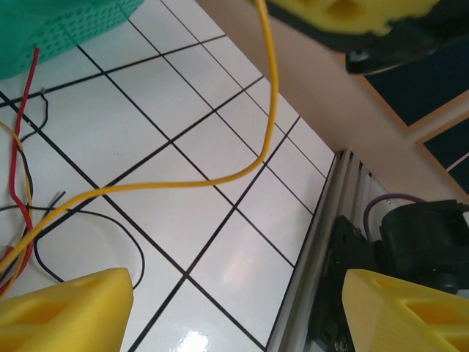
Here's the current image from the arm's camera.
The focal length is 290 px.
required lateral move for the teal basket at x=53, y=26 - left
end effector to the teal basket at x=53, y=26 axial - 178 millimeters
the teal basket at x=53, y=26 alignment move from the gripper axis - 140 millimeters left, 79 millimeters up
